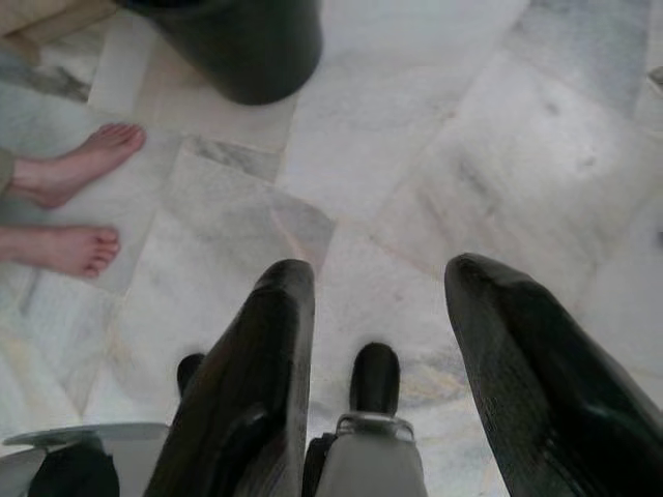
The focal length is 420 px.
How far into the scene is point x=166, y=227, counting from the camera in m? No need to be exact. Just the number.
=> 0.74
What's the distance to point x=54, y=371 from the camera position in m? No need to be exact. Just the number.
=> 0.74
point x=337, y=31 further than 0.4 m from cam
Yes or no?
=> yes
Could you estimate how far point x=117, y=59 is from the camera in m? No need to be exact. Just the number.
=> 0.84
